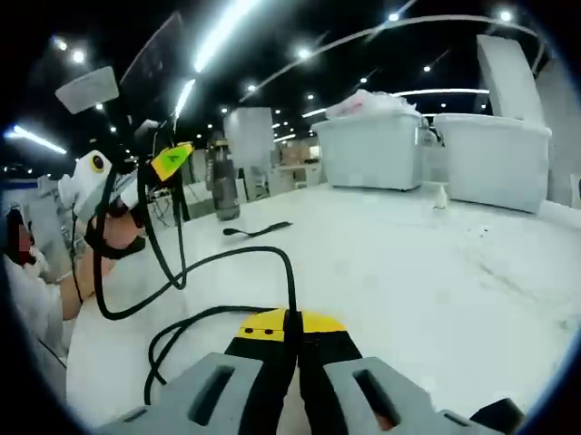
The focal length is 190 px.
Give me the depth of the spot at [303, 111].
5041 millimeters.
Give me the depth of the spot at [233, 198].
505 millimeters.
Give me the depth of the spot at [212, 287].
209 millimeters.
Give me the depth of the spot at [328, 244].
294 millimeters.
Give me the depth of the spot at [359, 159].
656 millimeters.
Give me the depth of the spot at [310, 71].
3148 millimeters.
